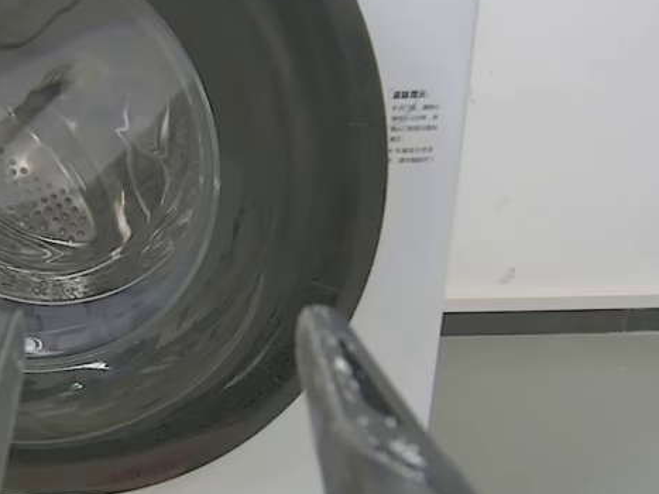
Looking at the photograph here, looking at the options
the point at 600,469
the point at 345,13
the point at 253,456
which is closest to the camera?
the point at 345,13

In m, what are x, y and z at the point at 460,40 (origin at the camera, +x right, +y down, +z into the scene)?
(0.075, -0.125, 0.461)

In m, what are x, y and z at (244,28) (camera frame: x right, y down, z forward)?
(-0.049, -0.124, 0.400)

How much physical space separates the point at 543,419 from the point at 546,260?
0.27 meters

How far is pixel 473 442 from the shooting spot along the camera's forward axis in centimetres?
102.2

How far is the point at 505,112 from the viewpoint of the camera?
112.0cm

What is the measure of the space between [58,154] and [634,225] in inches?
38.73

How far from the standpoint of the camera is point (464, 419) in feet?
3.52

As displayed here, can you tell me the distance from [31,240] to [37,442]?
0.16 metres

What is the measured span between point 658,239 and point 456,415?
0.44 metres

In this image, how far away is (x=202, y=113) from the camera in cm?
44.5

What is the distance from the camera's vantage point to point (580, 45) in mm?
1095

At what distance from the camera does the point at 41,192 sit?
501 mm

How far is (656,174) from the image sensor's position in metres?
1.19

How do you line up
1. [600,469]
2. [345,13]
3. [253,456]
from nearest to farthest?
[345,13], [253,456], [600,469]

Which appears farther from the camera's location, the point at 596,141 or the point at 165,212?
the point at 596,141

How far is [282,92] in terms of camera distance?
1.360ft

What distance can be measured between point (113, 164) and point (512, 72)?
747 millimetres

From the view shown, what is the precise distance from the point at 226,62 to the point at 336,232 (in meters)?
0.12

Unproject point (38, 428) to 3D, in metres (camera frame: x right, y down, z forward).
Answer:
(-0.223, 0.141, 0.500)

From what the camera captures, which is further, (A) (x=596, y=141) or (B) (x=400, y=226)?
(A) (x=596, y=141)

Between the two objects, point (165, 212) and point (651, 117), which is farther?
point (651, 117)

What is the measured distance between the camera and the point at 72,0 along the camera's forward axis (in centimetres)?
42.9
